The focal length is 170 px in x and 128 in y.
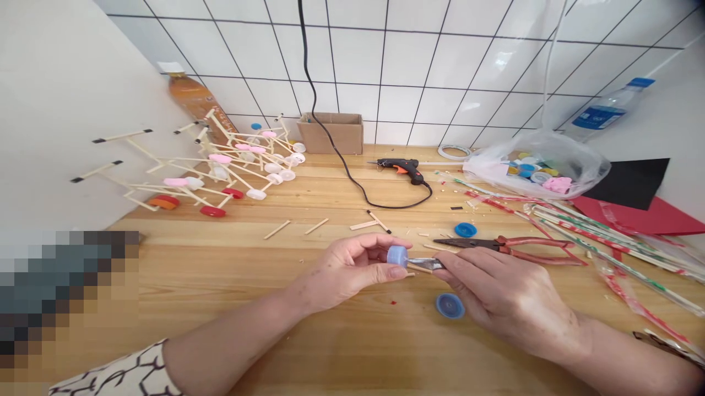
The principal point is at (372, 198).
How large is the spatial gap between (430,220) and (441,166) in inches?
8.57

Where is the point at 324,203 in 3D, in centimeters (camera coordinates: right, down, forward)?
(-9.2, 1.4, 33.1)

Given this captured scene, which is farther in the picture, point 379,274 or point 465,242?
point 465,242

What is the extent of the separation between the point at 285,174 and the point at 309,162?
0.103 meters

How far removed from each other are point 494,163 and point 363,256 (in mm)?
416

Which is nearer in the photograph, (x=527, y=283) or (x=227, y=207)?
(x=527, y=283)

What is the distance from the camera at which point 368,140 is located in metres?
0.514

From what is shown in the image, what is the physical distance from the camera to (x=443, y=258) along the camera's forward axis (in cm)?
17.3

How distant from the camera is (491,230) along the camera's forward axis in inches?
11.84

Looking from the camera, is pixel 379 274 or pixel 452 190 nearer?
pixel 379 274

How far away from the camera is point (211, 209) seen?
0.924ft

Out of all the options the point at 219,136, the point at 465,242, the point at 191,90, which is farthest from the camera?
the point at 219,136

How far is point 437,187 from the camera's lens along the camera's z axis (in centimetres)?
38.0

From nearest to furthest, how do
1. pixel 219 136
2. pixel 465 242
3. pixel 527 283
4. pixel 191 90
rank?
pixel 527 283, pixel 465 242, pixel 191 90, pixel 219 136

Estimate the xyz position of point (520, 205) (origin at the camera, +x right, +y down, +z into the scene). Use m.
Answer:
(0.302, 0.021, 0.353)

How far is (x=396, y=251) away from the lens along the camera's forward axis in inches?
6.83

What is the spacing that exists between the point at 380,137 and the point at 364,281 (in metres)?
0.483

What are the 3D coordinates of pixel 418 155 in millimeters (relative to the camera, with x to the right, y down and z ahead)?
(130, -158, 484)

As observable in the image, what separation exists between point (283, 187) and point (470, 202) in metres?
0.389

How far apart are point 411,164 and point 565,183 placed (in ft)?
1.045

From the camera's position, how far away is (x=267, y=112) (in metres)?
0.440

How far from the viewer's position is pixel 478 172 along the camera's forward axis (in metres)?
0.405

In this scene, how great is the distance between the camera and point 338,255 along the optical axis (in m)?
0.170
